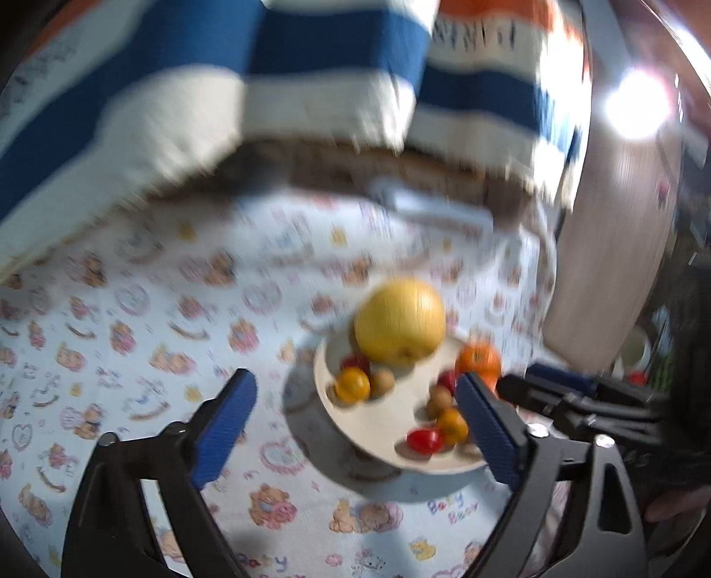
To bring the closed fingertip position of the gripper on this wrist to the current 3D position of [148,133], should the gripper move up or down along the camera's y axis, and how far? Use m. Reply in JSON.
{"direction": "up", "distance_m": 0.102}

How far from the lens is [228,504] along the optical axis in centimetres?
12.4

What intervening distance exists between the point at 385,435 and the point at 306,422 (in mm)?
65

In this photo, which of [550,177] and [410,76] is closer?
[410,76]

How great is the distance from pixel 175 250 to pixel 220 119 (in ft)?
0.412

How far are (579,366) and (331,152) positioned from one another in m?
0.520

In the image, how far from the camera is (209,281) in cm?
21.9

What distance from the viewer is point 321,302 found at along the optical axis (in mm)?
277

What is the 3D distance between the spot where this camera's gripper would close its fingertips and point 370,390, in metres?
0.106

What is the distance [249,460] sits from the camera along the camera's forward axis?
0.522ft

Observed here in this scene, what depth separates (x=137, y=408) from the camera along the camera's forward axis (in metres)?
0.161

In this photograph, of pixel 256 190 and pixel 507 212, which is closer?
pixel 256 190

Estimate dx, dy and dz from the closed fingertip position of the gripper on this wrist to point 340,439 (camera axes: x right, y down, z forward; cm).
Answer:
(-1.1, 7.7, 6.3)

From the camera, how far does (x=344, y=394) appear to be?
0.697 ft

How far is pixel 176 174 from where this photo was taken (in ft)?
0.301

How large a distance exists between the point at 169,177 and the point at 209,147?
0.027m

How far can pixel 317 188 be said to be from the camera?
0.938 feet

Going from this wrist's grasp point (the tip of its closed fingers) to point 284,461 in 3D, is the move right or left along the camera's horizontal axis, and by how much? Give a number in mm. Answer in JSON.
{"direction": "left", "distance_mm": 50}

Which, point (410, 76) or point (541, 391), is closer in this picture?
point (541, 391)

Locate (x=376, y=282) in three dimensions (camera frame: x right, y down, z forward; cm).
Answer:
(2.3, -1.5, 29.2)

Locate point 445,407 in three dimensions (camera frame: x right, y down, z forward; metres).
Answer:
(0.078, 0.095, 0.212)

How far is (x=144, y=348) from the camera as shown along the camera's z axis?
0.207m

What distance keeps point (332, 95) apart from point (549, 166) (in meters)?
0.244

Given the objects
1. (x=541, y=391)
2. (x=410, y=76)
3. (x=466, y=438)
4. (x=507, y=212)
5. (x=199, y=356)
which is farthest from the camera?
(x=507, y=212)

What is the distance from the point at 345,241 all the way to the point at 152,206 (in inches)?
6.97

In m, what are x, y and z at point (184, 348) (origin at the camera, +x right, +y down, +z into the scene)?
(-0.166, 0.050, 0.226)

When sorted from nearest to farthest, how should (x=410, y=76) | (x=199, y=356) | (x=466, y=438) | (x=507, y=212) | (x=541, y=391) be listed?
(x=541, y=391) < (x=410, y=76) < (x=466, y=438) < (x=199, y=356) < (x=507, y=212)
